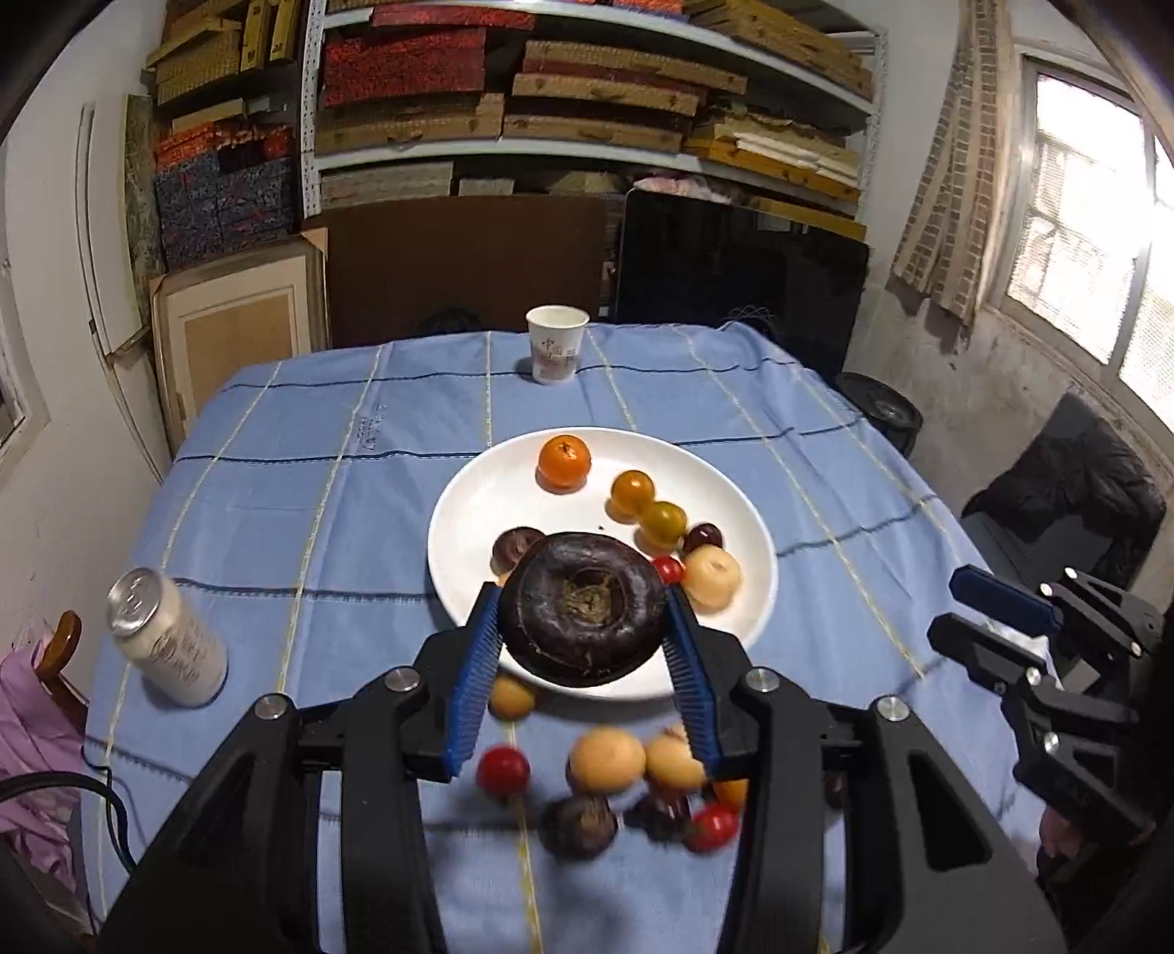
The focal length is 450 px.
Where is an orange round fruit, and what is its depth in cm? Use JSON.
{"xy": [564, 459], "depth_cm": 37.4}
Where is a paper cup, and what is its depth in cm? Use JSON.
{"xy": [556, 326], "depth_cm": 48.6}
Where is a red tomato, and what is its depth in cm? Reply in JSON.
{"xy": [503, 770], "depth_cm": 20.1}
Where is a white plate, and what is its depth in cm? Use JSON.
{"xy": [495, 494], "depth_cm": 36.4}
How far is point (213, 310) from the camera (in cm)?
92.3
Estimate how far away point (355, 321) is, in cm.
113.3
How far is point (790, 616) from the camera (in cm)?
31.7
